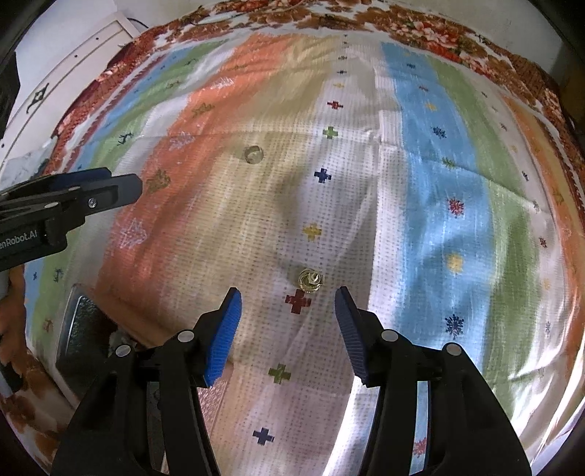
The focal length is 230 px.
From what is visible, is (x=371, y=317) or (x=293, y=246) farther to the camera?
(x=293, y=246)

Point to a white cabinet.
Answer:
(73, 70)

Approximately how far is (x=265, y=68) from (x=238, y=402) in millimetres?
447

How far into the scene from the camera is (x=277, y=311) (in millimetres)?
165

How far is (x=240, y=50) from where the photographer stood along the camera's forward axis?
1.112 feet

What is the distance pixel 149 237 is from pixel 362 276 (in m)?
0.207

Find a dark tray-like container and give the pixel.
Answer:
[79, 330]

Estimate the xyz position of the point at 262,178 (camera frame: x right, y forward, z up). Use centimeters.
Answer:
(-2.8, 21.0, 5.9)

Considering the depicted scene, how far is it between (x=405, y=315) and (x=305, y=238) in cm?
10.3

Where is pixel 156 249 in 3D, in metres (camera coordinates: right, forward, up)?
(-0.133, 0.193, -0.009)

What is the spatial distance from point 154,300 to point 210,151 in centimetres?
17.1

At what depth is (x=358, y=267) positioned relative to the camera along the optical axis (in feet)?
0.559

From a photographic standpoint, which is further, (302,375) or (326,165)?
(326,165)

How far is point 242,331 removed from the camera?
0.161 m

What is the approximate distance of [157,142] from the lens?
0.254 meters

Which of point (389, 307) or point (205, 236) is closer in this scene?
point (389, 307)

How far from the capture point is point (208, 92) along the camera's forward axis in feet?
0.935

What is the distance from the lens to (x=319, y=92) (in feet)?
0.833

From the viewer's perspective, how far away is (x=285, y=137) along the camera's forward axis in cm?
22.4
